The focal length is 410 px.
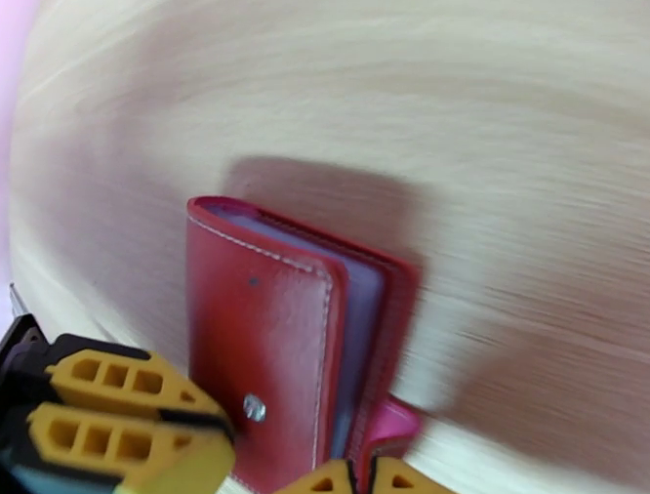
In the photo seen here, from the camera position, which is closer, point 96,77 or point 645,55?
point 645,55

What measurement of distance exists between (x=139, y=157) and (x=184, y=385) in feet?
0.374

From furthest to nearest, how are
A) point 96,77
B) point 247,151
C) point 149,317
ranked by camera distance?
1. point 96,77
2. point 149,317
3. point 247,151

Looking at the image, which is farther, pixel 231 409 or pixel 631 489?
pixel 231 409

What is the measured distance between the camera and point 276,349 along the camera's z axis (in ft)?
0.328

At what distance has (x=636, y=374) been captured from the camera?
2.79 inches

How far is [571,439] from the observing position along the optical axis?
0.267 ft

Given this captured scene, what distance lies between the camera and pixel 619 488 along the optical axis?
7.2 centimetres

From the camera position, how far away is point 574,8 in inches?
2.73

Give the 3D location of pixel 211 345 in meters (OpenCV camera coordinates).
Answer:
(-0.035, 0.029, 0.120)

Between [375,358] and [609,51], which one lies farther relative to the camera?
[375,358]

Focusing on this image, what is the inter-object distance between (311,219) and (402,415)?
0.063 m

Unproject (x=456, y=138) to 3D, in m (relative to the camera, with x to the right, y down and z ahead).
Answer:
(0.031, -0.027, 0.093)

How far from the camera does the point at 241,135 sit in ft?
0.444

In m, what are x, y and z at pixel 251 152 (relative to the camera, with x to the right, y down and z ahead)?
(-0.025, -0.031, 0.133)

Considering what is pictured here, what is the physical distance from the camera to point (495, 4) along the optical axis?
81mm

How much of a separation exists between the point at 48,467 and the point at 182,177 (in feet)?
0.392

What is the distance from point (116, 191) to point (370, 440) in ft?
0.577

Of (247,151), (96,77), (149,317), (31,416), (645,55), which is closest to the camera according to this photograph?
(645,55)

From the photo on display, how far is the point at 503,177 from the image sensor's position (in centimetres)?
8.7

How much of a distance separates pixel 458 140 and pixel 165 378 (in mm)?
111

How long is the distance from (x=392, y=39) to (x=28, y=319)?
174 mm

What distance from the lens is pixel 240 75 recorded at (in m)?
0.133
